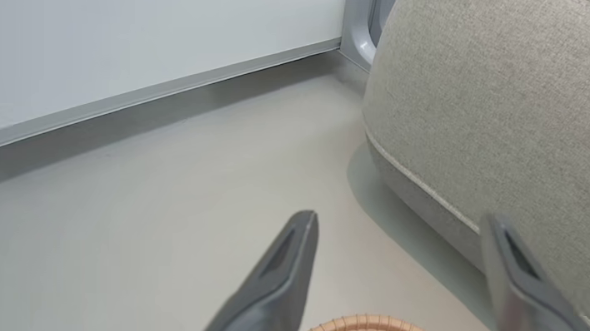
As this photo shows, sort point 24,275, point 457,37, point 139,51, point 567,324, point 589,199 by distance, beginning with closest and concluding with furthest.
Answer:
point 567,324 < point 589,199 < point 457,37 < point 24,275 < point 139,51

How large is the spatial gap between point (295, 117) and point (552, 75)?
1.384 ft

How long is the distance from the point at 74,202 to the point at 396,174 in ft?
1.174

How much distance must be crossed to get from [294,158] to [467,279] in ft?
0.933

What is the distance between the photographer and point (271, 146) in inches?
23.46

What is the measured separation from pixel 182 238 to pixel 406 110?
0.916 ft

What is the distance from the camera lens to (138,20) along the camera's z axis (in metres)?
0.494

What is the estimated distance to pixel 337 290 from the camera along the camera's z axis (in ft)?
1.429

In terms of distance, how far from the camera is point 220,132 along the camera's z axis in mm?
607

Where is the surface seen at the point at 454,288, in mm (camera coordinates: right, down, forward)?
(186, 145, 442)

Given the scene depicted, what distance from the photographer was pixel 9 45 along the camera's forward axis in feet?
1.431

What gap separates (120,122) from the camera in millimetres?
604

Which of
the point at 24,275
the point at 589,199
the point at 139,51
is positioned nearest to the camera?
the point at 589,199

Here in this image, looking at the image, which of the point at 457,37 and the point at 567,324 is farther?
the point at 457,37

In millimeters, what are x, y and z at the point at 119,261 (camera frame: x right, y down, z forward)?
(-176, 99, 450)

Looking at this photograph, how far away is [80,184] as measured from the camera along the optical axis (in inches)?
20.54

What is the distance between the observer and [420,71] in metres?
0.362

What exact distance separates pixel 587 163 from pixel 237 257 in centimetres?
35.6

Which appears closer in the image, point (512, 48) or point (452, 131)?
point (512, 48)

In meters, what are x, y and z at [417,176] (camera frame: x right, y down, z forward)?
(0.127, 0.010, 0.408)

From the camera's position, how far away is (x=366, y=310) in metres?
0.419

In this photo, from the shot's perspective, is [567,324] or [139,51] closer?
[567,324]

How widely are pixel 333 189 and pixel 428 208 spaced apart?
0.158 meters
